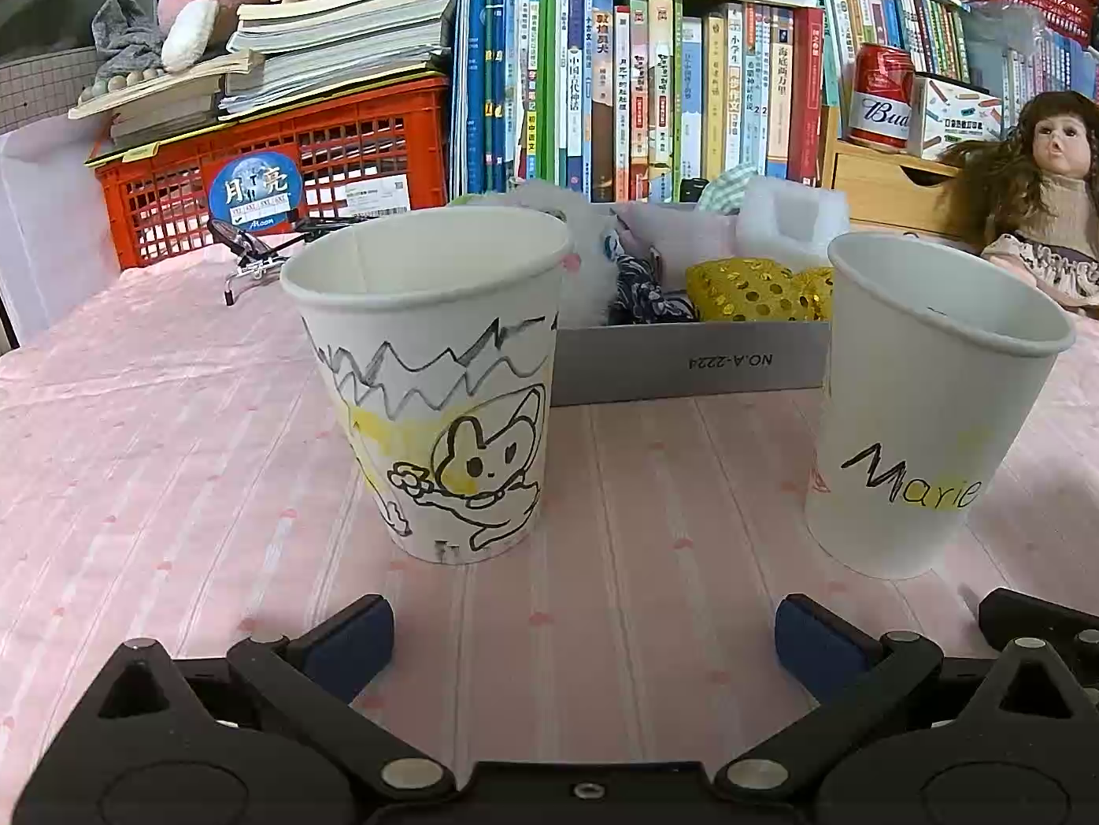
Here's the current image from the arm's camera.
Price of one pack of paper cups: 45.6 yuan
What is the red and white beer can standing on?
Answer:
The can is standing on top of a small wooden drawer unit.
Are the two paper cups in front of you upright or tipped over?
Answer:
Both paper cups are standing upright.
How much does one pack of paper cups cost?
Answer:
45.6 yuan
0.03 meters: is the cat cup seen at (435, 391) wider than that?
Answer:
yep
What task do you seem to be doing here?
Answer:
Probably picking up or moving paper cups
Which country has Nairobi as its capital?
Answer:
Kenya
